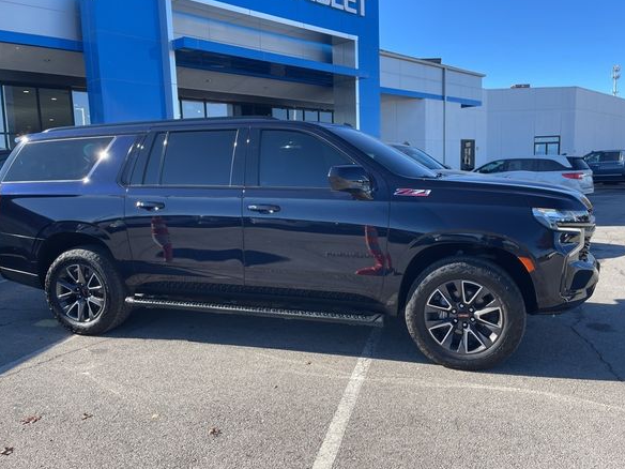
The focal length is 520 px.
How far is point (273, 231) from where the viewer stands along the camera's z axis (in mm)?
4339

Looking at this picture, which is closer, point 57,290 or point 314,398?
point 314,398

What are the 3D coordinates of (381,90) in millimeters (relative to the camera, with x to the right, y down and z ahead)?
(2985, -6221, 22313)

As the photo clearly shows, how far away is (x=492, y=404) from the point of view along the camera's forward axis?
138 inches

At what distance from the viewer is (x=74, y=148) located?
17.1 feet

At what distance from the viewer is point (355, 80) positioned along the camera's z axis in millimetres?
19418

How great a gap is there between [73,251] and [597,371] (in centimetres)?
474

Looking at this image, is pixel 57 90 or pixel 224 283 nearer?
pixel 224 283

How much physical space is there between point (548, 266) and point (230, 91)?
60.8 ft

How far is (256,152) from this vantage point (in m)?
4.53

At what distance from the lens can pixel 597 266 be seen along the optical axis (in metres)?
4.22

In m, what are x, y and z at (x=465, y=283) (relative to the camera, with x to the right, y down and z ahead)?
(1.18, 0.38, 3.98)

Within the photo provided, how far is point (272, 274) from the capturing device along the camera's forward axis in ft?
14.4

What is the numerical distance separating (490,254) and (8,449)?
3531mm

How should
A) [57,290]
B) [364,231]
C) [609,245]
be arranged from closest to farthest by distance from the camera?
[364,231]
[57,290]
[609,245]

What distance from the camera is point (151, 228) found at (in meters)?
4.73

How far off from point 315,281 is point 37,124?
15723 millimetres

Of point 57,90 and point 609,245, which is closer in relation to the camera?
point 609,245

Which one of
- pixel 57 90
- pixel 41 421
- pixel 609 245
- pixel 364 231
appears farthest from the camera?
pixel 57 90

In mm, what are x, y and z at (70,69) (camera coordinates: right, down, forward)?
(-7175, -4897, 15460)

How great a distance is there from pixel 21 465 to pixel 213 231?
220cm

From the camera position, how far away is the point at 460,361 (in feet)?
13.2

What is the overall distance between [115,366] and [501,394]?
3.05m
